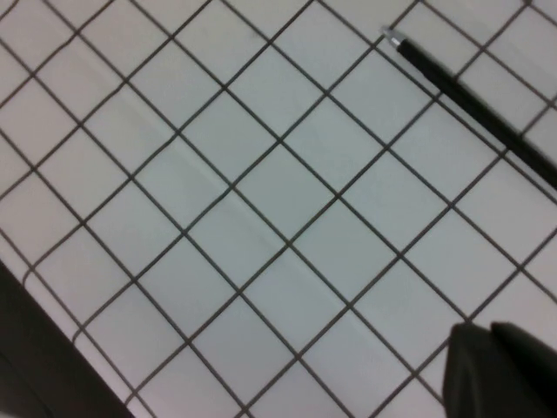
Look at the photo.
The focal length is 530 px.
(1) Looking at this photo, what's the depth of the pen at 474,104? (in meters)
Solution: The depth is 0.298 meters.
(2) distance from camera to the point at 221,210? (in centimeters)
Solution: Roughly 29.0 centimeters.
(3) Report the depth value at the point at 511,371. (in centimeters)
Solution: It's about 9.2 centimeters away.
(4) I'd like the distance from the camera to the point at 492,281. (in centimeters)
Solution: Around 28.8 centimeters.
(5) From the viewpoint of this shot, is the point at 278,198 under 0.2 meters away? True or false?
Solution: false
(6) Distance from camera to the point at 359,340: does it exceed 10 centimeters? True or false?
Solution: true
